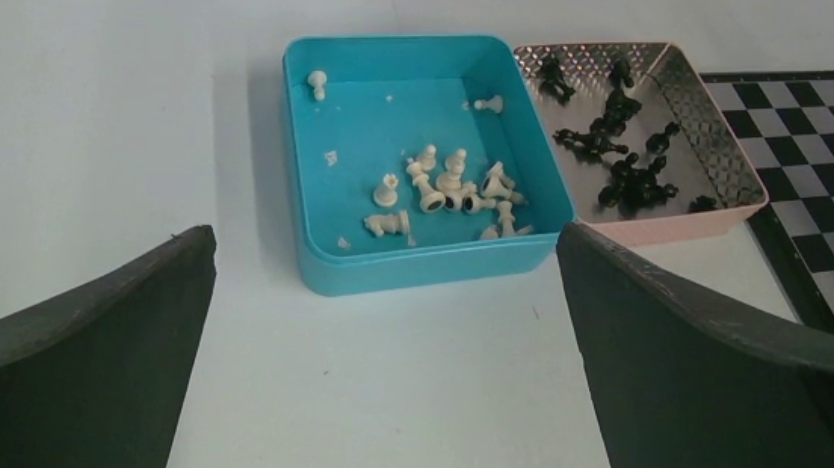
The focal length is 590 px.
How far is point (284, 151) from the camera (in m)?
0.46
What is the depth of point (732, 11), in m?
0.65
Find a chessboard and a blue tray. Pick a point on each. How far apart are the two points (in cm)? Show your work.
Chessboard: at (803, 123), depth ≈ 55.2 cm
Blue tray: at (404, 92), depth ≈ 50.5 cm
Gap in the image plane ≈ 37.8 cm
Depth gap = 55.2 − 50.5 = 4.7 cm
Distance = √(gap in the image plane² + depth gap²) = √(37.8² + 4.7²) = 38.1 cm
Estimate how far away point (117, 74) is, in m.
0.47
